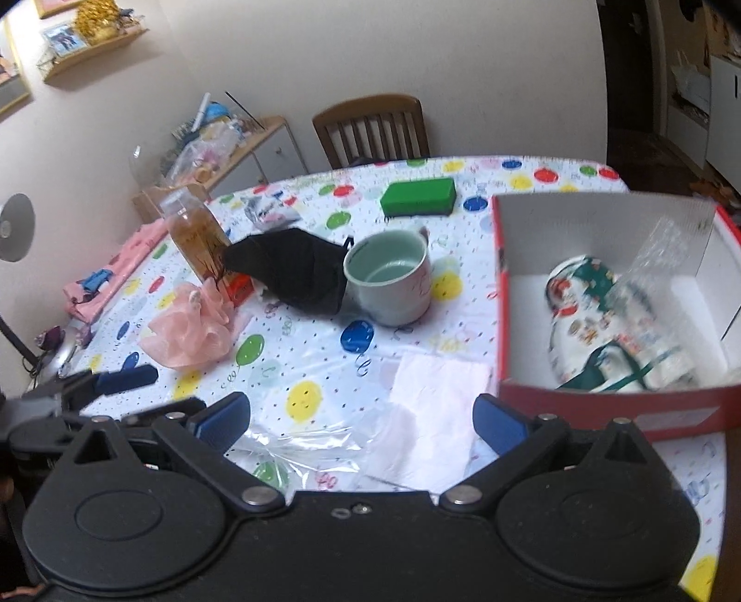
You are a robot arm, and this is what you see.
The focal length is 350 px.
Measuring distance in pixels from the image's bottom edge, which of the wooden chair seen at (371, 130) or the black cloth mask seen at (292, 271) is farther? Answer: The wooden chair
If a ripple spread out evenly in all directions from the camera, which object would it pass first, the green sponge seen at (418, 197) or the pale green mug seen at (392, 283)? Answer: The pale green mug
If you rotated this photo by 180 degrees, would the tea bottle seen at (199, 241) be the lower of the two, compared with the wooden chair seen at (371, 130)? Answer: No
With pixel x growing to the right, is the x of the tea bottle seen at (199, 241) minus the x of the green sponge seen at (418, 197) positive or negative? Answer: Negative
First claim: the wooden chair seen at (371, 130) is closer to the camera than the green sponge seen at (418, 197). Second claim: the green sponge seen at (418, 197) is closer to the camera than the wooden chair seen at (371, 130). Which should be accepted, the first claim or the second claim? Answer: The second claim
